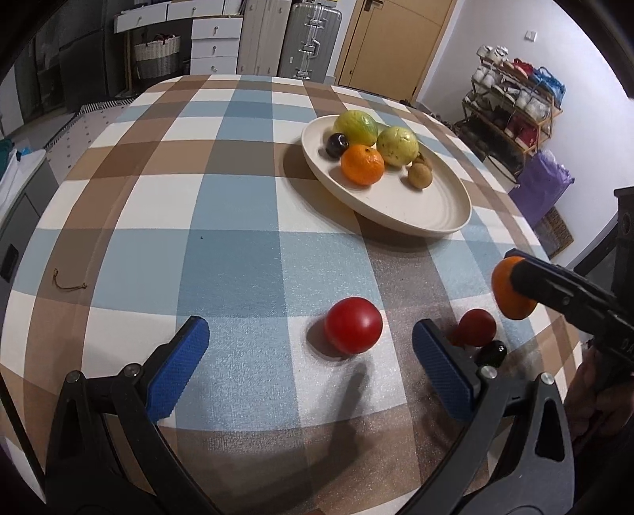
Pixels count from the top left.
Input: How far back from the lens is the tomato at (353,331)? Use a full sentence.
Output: From the lens, the tomato at (353,331) is about 12.1 centimeters away.
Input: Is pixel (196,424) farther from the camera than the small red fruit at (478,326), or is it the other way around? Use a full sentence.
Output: Measured from the camera, the farther of pixel (196,424) and the small red fruit at (478,326) is the small red fruit at (478,326).
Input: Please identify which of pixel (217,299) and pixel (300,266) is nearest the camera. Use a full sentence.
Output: Between pixel (300,266) and pixel (217,299), the nearer to the camera turns out to be pixel (217,299).
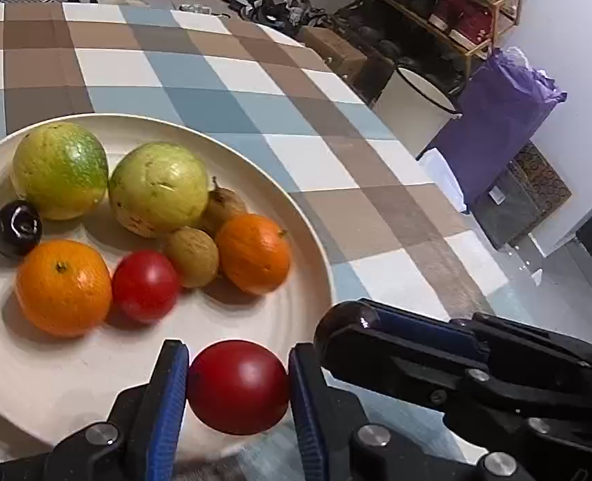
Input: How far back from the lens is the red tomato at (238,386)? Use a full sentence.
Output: From the lens, the red tomato at (238,386) is about 11.3 centimeters away.
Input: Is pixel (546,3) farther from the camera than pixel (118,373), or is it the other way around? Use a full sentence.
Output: Measured from the camera, the farther of pixel (546,3) and pixel (118,373) is pixel (546,3).
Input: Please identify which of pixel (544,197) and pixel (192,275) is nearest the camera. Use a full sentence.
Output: Between pixel (192,275) and pixel (544,197), the nearer to the camera turns out to be pixel (192,275).
